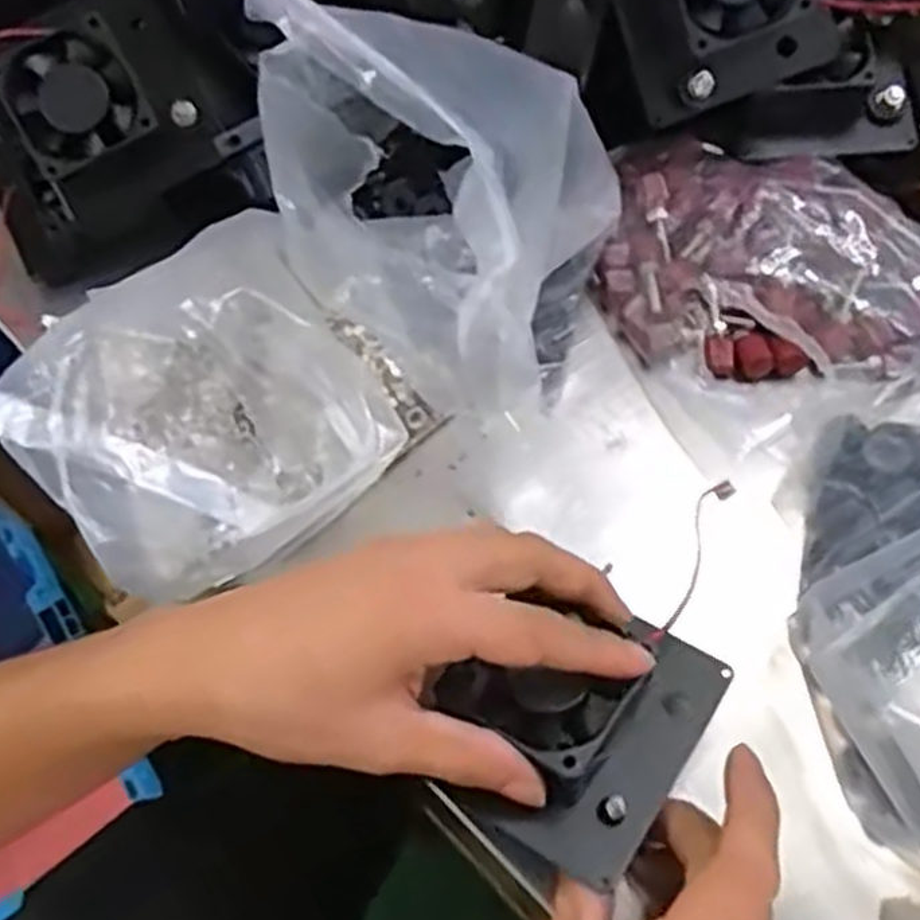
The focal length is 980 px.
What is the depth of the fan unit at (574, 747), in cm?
34.9
